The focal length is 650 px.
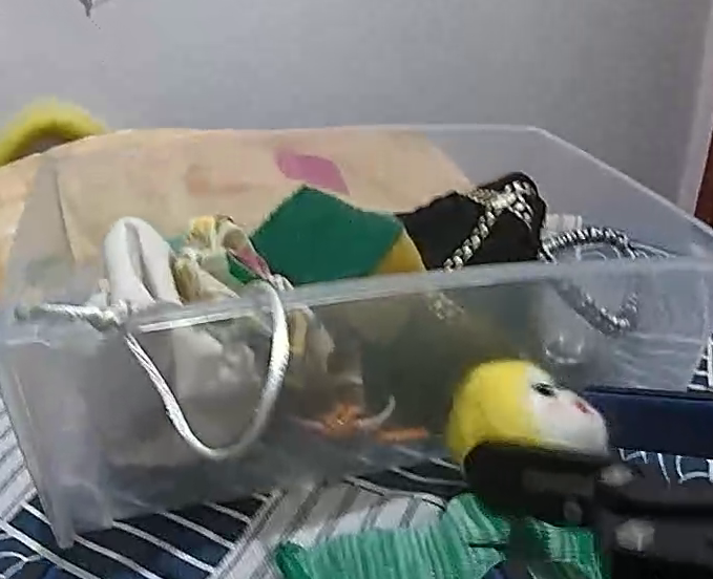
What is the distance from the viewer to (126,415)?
160 millimetres

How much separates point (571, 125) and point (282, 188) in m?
1.875

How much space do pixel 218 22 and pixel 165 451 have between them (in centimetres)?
147.0

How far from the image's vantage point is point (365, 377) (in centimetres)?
18.3

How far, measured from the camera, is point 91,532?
17.8cm

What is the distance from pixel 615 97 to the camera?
1986 mm

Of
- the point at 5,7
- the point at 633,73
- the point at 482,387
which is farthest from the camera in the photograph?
the point at 633,73

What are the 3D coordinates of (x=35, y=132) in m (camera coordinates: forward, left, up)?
(1.348, 0.728, 0.394)

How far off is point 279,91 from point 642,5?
127.6 cm

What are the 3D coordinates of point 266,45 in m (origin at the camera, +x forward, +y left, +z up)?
(1.509, 0.205, 0.609)

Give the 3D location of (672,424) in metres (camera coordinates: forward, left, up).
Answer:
(0.170, -0.093, -0.035)

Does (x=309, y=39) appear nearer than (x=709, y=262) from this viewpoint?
No

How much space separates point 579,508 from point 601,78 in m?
2.091

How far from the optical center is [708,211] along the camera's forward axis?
219.6 cm

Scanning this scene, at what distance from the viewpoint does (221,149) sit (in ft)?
0.971

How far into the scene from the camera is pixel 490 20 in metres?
1.706

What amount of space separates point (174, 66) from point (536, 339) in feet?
4.738

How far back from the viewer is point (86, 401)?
15.2 centimetres

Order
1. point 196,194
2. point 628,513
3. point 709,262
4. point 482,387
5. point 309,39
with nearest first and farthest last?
point 628,513 → point 482,387 → point 709,262 → point 196,194 → point 309,39

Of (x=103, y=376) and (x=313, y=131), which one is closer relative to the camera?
(x=103, y=376)

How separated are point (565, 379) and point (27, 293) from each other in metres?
0.174

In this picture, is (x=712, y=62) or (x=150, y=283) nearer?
(x=150, y=283)

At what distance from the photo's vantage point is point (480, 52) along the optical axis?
5.709ft
